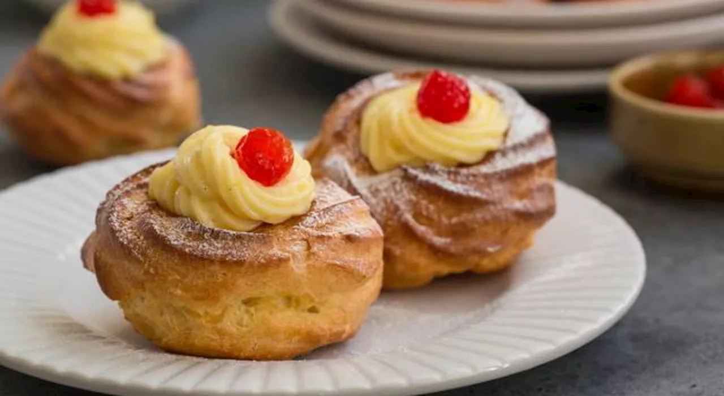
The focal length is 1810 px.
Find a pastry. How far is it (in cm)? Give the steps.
Pixel: (237, 250)
Edges: (94, 232), (380, 269)
Apparent size = √((380 − 94)² + (269 − 232)²) = 288 px
Actual size ≈ 7.8 cm
Distance = focal length × actual size / apparent size = 1810 × 7.8 / 288 = 49.0 cm
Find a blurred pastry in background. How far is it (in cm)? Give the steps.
Pixel: (440, 170)
Edges: (327, 111), (544, 222)
Apparent size = √((544 − 327)² + (222 − 111)²) = 244 px
Actual size ≈ 7.4 cm
Distance = focal length × actual size / apparent size = 1810 × 7.4 / 244 = 54.9 cm
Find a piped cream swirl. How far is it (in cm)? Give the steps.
Pixel: (227, 185)
Edges: (153, 172), (312, 199)
Apparent size = √((312 − 153)² + (199 − 172)²) = 161 px
Actual size ≈ 4.4 cm
Distance = focal length × actual size / apparent size = 1810 × 4.4 / 161 = 49.5 cm
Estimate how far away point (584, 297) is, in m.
0.51
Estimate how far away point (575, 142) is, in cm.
72.0
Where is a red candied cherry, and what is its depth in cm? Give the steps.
Pixel: (264, 155)
Edges: (239, 140), (290, 169)
Apparent size = √((290 − 239)² + (169 − 140)²) = 59 px
Actual size ≈ 1.6 cm
Distance = focal length × actual size / apparent size = 1810 × 1.6 / 59 = 49.1 cm
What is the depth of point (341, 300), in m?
0.49
